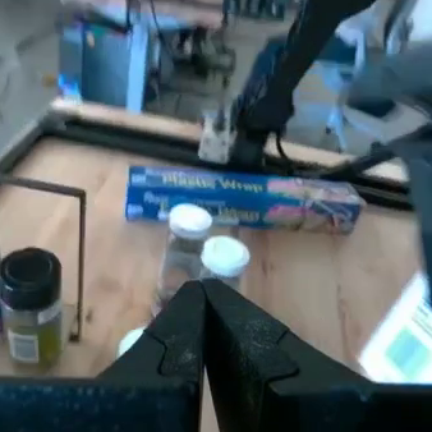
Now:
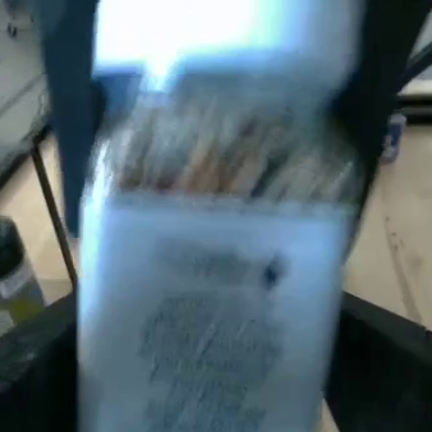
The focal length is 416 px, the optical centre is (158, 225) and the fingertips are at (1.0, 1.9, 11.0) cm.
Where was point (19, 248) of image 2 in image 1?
[59, 282]
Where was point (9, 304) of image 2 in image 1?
[40, 330]
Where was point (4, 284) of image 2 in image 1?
[43, 314]
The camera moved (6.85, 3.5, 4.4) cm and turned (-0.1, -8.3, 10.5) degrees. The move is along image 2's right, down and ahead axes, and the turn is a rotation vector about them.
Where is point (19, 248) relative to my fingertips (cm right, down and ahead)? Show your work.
In image 1: (59, 282)
Lens distortion: small
With the camera's turn undone = (59, 282) rotated by (0.1, 8.3, -10.5) degrees = (132, 291)
Parallax in x = 132 − 19 = 113 px
Pixels from centre = 132 − 158 = -26 px
Depth = (focal length × move right − pixels from centre × move ahead) / parallax = (416 × 6.85 − (-26) × 4.4) / 113 = (2849.6 − (-114.4)) / 113 = 2964 / 113 = 26.2 cm
Right of the camera = (x − centre x) × depth / focal length = (19 − 158) × 26.2 / 416 = -8.8 cm
Down from the camera = (y − centre y) × depth / focal length = (248 − 225) × 26.2 / 416 = 1.4 cm
From the fingertips = (right, down, depth) − fingertips = (-8.8, 1.4, 26.2) − (1.0, 1.9, 11.0) = (-9.8, -0.5, 15.2) cm
Is that point where the fingertips would close? no
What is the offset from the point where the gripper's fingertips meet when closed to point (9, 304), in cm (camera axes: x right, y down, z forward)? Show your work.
In image 1: (40, 330)
Lens distortion: small
With the camera's turn undone = (40, 330) rotated by (0.1, 8.3, -10.5) degrees = (123, 340)
Parallax in x = 123 − 9 = 114 px
Pixels from centre = 123 − 158 = -35 px
Depth = (focal length × move right − pixels from centre × move ahead) / parallax = (416 × 6.85 − (-35) × 4.4) / 114 = (2849.6 − (-154)) / 114 = 3003.6 / 114 = 26.3 cm
Right of the camera = (x − centre x) × depth / focal length = (9 − 158) × 26.3 / 416 = -9.4 cm
Down from the camera = (y − centre y) × depth / focal length = (304 − 225) × 26.3 / 416 = 5.0 cm
From the fingertips = (right, down, depth) − fingertips = (-9.4, 5.0, 26.3) − (1.0, 1.9, 11.0) = (-10.4, 3.1, 15.3) cm
Is that point where the fingertips would close? no
